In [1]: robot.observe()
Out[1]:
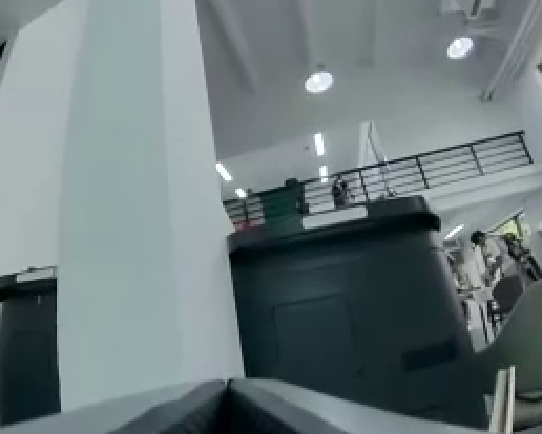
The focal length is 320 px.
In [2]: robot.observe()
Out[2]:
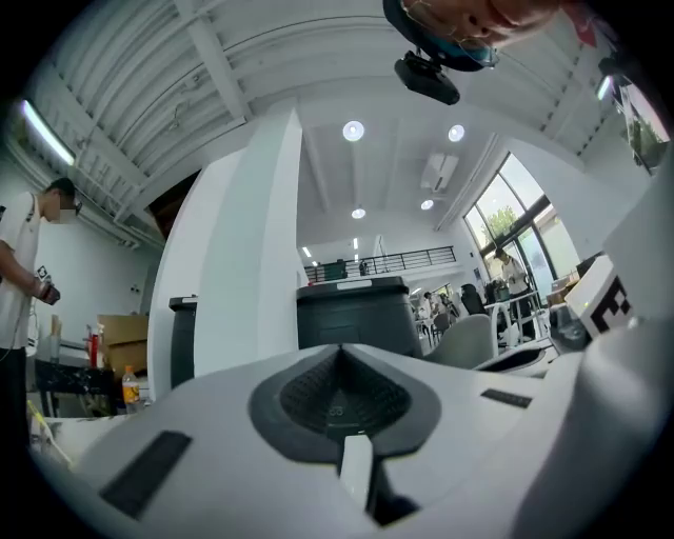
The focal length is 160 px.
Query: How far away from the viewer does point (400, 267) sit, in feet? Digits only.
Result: 19.6
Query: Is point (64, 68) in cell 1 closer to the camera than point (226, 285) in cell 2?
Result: Nope
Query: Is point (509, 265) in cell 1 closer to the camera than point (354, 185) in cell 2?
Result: Yep
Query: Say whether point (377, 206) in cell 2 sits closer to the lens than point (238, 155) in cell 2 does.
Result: Nope
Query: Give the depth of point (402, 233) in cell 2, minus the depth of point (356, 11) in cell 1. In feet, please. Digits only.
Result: 4.4
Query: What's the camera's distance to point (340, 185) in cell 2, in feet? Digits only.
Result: 17.2
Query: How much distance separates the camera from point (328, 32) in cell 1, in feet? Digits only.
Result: 17.1
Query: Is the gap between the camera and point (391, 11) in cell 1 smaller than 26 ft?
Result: Yep
